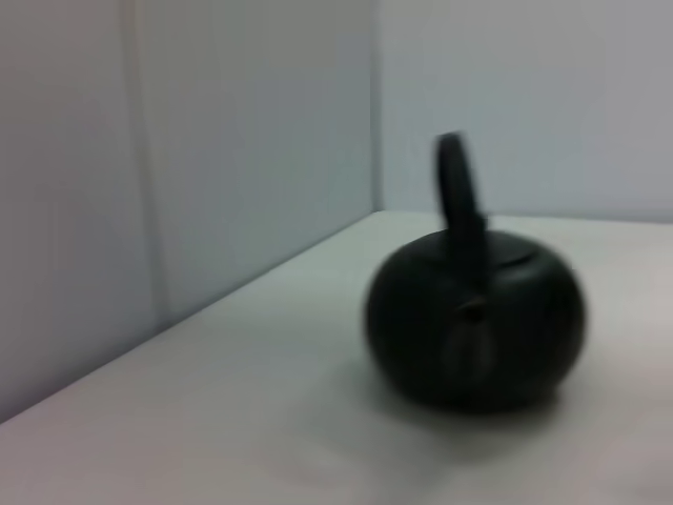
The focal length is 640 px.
I'd like the distance from the camera to the teapot seen at <474, 331>.
Answer: 30.2 centimetres
What's the distance to pixel <565, 107> from the camera position?
Answer: 72.3 centimetres
If I drew a straight line from pixel <501, 469> to pixel <632, 323>, how long would it be?
Answer: 21.0 centimetres
Which has the larger distance to the camera, pixel <204, 132> or pixel <442, 38>?
Answer: Pixel <442, 38>
Camera distance of pixel <256, 164>?
Answer: 61.0 centimetres
